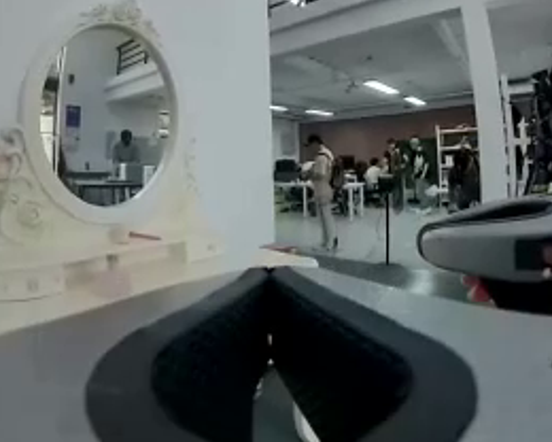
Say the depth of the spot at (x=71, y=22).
0.706 m
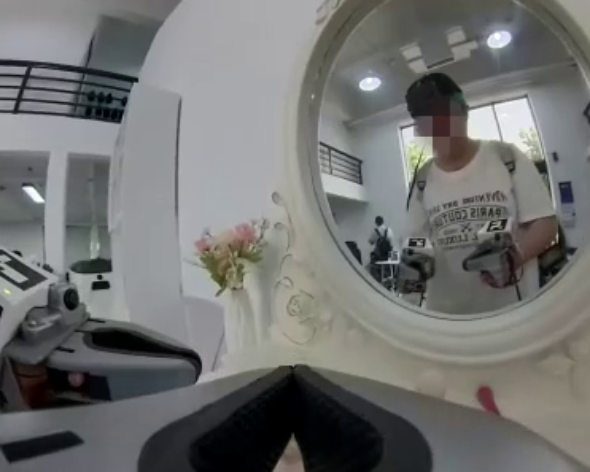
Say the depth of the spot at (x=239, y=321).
0.504 m
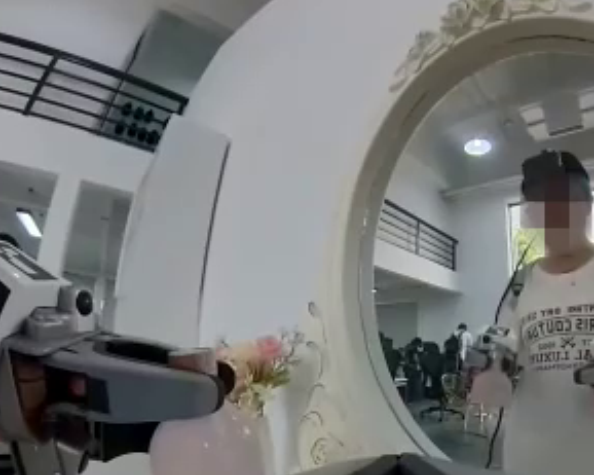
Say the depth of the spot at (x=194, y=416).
0.166 m
